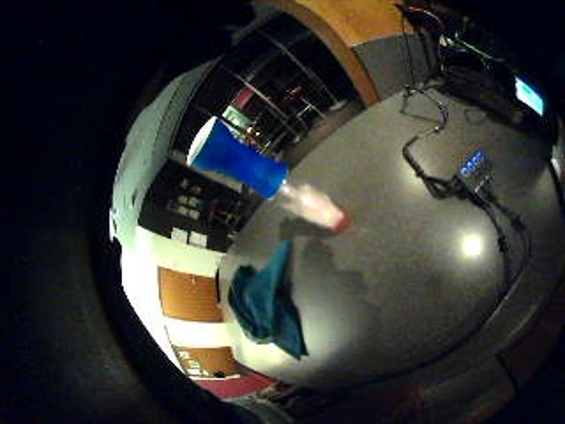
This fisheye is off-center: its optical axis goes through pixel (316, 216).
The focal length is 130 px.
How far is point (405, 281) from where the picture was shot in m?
0.177

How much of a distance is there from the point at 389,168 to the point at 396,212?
0.102 m

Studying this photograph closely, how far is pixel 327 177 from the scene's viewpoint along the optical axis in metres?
0.362

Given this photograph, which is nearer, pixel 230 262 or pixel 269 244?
pixel 269 244

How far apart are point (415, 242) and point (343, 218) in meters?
0.135

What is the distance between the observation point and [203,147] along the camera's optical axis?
78 mm

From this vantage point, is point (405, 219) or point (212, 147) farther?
point (405, 219)

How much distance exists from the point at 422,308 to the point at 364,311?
0.335 ft

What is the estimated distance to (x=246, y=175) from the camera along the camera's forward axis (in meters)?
0.132

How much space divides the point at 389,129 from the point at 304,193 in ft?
0.973

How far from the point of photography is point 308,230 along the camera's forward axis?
0.348 m

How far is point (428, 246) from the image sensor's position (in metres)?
0.171

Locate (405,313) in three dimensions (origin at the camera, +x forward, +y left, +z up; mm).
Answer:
(156, -144, -156)

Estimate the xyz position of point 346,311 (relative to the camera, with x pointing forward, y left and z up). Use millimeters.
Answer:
(218, -59, -183)

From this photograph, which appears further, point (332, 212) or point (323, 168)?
point (323, 168)

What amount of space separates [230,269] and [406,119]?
0.979m

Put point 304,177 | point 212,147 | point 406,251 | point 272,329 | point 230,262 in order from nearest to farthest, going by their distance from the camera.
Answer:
point 212,147 < point 406,251 < point 272,329 < point 304,177 < point 230,262

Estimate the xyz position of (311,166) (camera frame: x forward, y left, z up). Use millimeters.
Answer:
(422, 14, 163)

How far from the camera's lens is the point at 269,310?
12.12 inches

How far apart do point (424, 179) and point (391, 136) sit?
0.147m

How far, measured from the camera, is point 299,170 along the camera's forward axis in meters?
0.460

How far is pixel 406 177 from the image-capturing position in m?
0.225

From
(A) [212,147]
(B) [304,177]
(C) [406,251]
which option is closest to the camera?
(A) [212,147]
